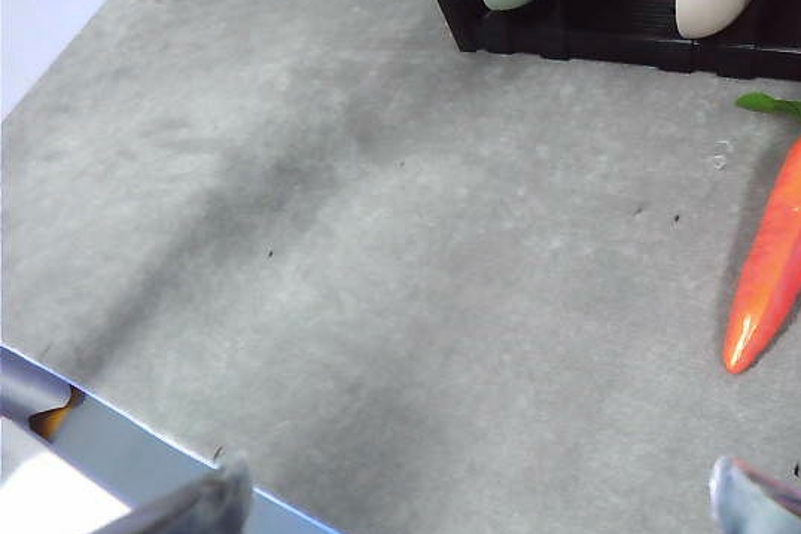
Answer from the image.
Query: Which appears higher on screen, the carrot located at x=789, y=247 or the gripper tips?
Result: The carrot located at x=789, y=247
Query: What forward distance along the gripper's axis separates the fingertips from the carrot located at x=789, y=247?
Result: 0.22 meters
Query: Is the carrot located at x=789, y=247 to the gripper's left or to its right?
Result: Right
